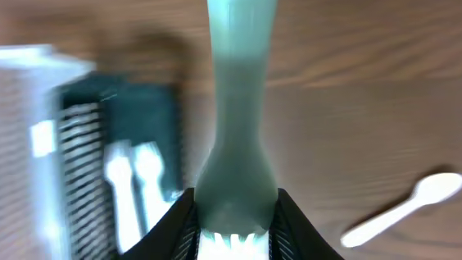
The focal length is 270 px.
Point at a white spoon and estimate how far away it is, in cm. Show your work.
Location: (437, 186)
Opposite edges: (341, 239), (461, 174)
Size in the image = √((461 − 341)² + (239 − 174)²) = 136 px
True size ≈ 17.2 cm
Depth = focal length × true size ÷ size in the image = 270 × 17.2 ÷ 136 = 34.1 cm
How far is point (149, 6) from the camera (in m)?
0.350
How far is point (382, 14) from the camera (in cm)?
32.6
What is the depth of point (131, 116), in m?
0.359
